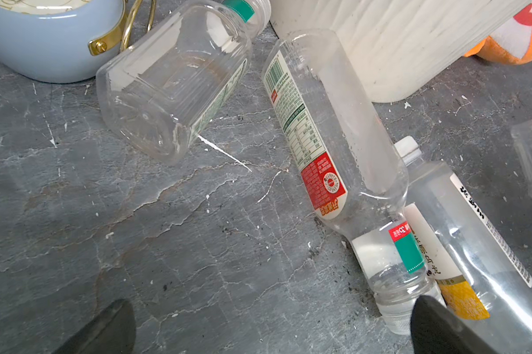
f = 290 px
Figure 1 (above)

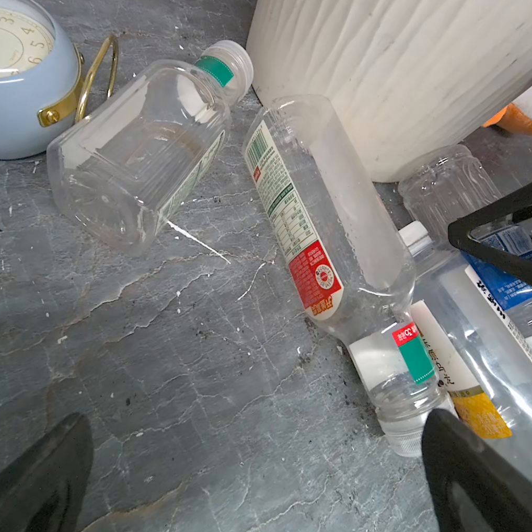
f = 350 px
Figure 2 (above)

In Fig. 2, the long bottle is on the right.
